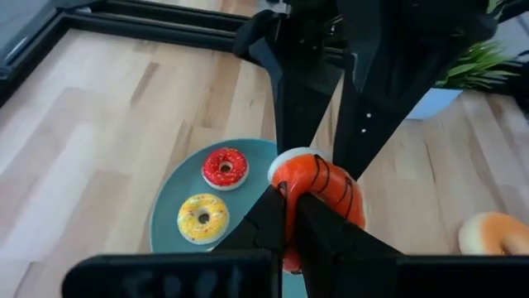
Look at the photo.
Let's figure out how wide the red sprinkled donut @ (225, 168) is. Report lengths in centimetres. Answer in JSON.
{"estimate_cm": 4.9}

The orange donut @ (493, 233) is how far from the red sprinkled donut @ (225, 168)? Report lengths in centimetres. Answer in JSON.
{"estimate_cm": 28.9}

